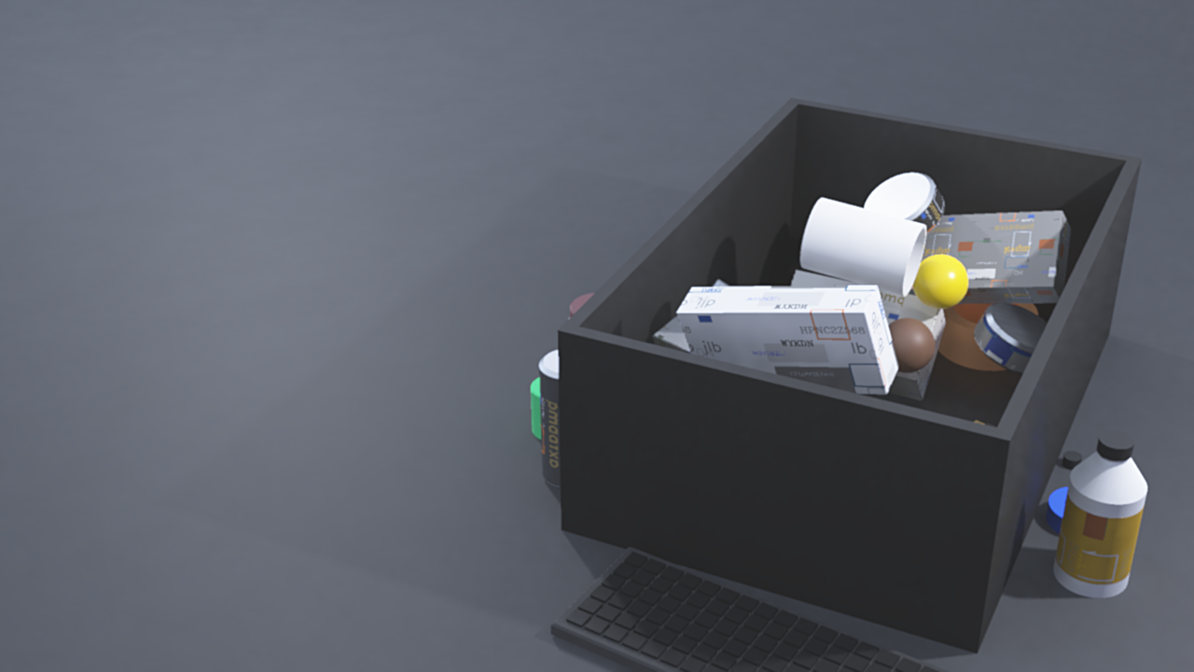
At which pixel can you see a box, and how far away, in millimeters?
(796, 332), 1395 millimeters

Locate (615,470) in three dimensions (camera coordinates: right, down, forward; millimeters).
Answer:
(17, 123, 1452)

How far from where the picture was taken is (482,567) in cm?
146.8

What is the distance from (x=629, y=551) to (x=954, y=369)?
1.626 ft

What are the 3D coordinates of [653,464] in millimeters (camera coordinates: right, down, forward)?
(51, 115, 1428)

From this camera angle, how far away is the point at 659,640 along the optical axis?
1356 mm

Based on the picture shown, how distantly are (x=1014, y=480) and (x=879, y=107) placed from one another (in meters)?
1.182

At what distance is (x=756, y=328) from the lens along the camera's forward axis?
1411 millimetres

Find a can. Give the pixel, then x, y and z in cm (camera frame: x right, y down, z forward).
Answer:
(1009, 335), at (42.8, 0.0, 165.4)

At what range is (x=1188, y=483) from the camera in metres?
1.579

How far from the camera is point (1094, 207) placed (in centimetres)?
175.3

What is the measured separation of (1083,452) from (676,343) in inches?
17.30

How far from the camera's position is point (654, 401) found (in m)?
1.394

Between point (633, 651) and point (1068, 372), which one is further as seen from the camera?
point (1068, 372)

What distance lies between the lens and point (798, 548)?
4.589 feet

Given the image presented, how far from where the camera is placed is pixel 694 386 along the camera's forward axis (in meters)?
1.367

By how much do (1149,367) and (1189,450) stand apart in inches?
6.38

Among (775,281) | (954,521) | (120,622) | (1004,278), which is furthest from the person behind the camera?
(775,281)

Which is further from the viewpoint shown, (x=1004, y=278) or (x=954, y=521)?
(x=1004, y=278)
